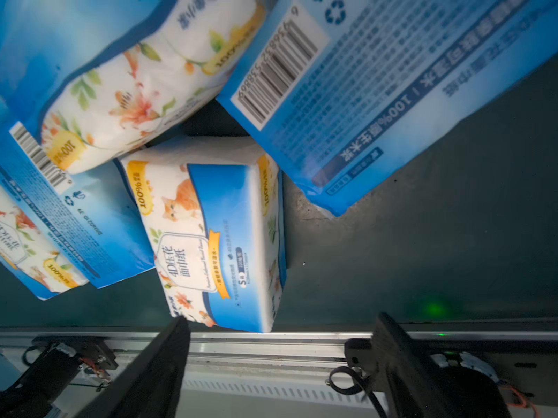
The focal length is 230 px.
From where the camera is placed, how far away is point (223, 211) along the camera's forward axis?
0.460 feet

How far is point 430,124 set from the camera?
9.8cm

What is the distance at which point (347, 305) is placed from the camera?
24.4 centimetres

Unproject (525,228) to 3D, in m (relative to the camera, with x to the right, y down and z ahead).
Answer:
(0.177, 0.013, 0.173)

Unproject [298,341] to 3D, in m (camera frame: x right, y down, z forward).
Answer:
(0.022, 0.147, 0.283)

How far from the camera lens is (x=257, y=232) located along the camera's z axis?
0.471 ft

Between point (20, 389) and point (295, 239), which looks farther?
point (20, 389)

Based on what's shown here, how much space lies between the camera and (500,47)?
3.28 inches

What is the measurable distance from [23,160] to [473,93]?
0.850ft

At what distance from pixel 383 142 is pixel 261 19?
0.072m

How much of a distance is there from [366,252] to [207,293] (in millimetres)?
137

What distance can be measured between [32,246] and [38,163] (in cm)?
8.6

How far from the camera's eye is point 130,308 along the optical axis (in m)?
0.341

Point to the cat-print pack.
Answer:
[216, 234]

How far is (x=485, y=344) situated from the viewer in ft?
0.751

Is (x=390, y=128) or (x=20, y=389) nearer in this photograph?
(x=390, y=128)

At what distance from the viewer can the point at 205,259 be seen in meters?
0.156

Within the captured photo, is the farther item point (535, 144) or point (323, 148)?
point (535, 144)
